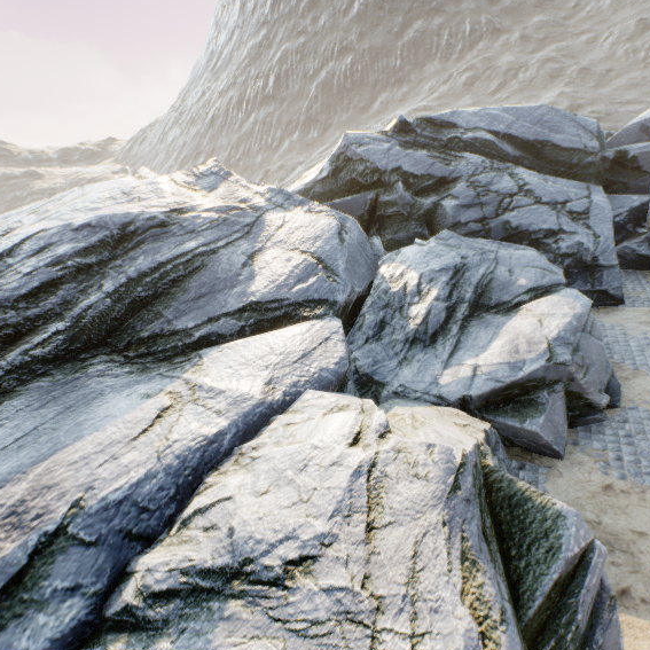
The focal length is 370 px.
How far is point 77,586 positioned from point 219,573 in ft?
7.00

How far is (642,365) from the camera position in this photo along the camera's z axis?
9643 mm

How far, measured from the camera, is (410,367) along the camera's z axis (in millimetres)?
8964

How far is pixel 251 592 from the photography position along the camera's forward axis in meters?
3.65

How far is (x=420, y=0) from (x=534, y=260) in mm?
90502

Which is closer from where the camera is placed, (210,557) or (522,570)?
(522,570)

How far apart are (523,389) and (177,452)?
6852 millimetres

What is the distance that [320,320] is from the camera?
27.4 ft

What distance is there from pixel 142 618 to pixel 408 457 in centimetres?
350

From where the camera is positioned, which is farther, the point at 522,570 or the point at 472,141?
the point at 472,141

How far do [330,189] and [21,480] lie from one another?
16.0m

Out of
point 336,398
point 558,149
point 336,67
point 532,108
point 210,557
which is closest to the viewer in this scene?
point 210,557

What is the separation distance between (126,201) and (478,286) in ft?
37.4

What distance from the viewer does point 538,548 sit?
3.75 m

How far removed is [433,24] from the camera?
71.9 meters

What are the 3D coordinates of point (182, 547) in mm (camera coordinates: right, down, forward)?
(-1741, 2735, 4474)

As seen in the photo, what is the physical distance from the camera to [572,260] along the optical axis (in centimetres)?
1260

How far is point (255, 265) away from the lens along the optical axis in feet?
33.9

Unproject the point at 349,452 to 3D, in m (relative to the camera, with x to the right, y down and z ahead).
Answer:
(0.30, 1.57, 4.48)

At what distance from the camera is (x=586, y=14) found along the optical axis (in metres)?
62.5

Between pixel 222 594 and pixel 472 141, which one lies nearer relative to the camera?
pixel 222 594

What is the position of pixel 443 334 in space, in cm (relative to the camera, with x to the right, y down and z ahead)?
(303, 24, 931)

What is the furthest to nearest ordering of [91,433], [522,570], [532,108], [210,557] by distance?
1. [532,108]
2. [91,433]
3. [210,557]
4. [522,570]
